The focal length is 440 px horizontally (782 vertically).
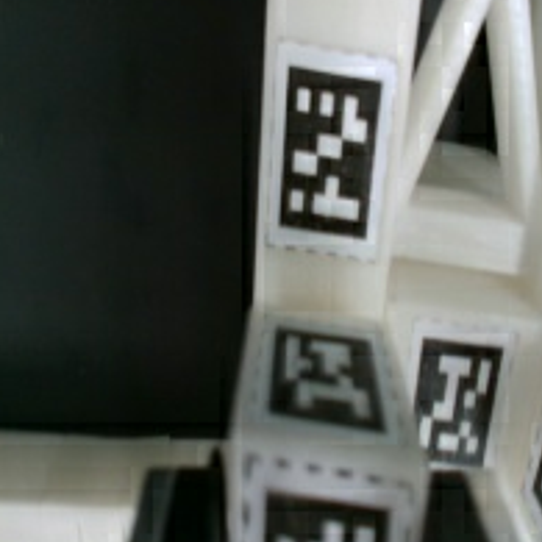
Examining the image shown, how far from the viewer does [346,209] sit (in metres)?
0.10

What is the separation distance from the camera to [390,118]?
0.299 ft

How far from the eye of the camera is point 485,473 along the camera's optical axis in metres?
0.11

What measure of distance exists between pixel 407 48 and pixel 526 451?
6.7 centimetres

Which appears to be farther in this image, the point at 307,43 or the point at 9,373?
the point at 9,373

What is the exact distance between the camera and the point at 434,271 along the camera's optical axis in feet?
0.35

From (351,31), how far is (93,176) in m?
0.14

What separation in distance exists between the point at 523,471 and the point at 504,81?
5.6 centimetres

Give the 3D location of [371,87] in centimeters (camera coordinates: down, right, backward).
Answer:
(-2.1, 2.1, -9.0)

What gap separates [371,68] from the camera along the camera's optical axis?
89 mm

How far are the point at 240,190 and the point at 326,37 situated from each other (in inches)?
4.18

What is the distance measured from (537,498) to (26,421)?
0.22 metres

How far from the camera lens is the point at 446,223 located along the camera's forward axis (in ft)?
0.35

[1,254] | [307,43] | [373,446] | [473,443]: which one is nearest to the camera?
[373,446]

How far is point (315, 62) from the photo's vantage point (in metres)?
0.09

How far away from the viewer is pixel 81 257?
0.655 feet

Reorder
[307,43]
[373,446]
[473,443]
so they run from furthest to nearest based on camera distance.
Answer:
[473,443] > [307,43] > [373,446]

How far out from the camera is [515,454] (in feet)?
0.36

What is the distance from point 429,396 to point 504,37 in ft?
0.17

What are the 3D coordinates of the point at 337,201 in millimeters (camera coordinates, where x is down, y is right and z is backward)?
(-9, 15, -96)

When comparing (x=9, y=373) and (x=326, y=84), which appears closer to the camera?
(x=326, y=84)

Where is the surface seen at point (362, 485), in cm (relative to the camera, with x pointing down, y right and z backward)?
(1.8, 1.4, -6.6)
